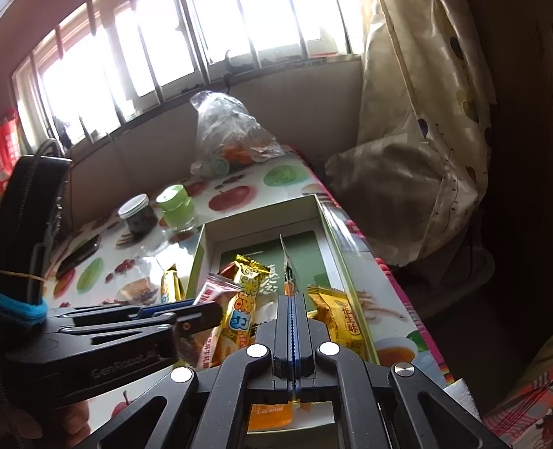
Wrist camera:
- How far back from the lens is the point at x=381, y=190, in inches?
- I'd say 21 inches.
- What's the distance from my viewpoint to the point at x=86, y=271, in inches?
- Maybe 15 inches.
- Is the point at x=335, y=248 or the point at x=114, y=310 the nearer one?
- The point at x=114, y=310, I think.
- Depth to the point at x=158, y=308, please. (in inches)
- I'd say 6 inches.
- What distance is the point at x=233, y=263 from the camera at, in inches?
- Its depth is about 10 inches.
